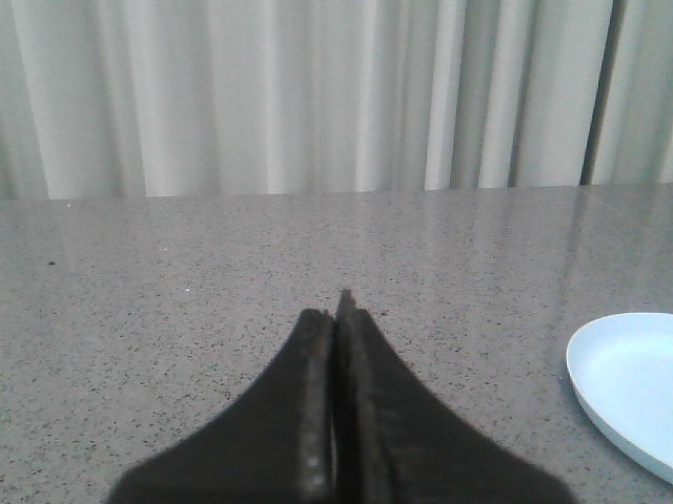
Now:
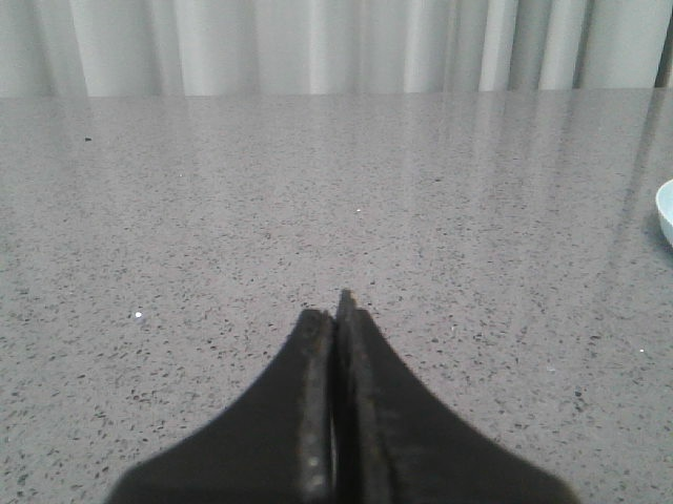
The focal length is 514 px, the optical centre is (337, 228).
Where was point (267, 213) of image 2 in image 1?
[227, 366]
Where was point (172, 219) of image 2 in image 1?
[137, 377]
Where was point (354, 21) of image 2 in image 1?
[309, 130]
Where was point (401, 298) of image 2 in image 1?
hidden
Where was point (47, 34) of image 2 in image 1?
[10, 141]
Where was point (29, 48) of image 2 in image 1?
out of view
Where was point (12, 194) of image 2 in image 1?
out of view
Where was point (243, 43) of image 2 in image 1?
[204, 150]
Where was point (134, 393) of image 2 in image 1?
out of view
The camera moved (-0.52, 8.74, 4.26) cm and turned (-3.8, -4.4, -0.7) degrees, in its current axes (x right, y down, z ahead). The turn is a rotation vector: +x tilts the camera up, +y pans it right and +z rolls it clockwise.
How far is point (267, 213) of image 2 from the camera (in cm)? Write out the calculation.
Match in image 1: (227, 366)
Lens distortion: small
With the camera's turn undone = (227, 366) rotated by (3.8, 4.4, 0.7) degrees = (268, 327)
Parallax in y = 327 - 213 = 114 px
Pixels from centre = 327 - 228 = 99 px
Depth = (focal length * move down - pixels from centre * move ahead) / parallax = (514 * 8.74 - 99 * 4.26) / 114 = (4492.36 - 421.74) / 114 = 4070.62 / 114 = 35.7 cm
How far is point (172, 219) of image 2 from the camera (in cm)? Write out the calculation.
Match in image 1: (137, 377)
Lens distortion: small
With the camera's turn undone = (137, 377) rotated by (3.8, 4.4, 0.7) degrees = (183, 335)
Parallax in y = 335 - 219 = 116 px
Pixels from centre = 335 - 228 = 107 px
Depth = (focal length * move down - pixels from centre * move ahead) / parallax = (514 * 8.74 - 107 * 4.26) / 116 = (4492.36 - 455.82) / 116 = 4036.54 / 116 = 34.8 cm
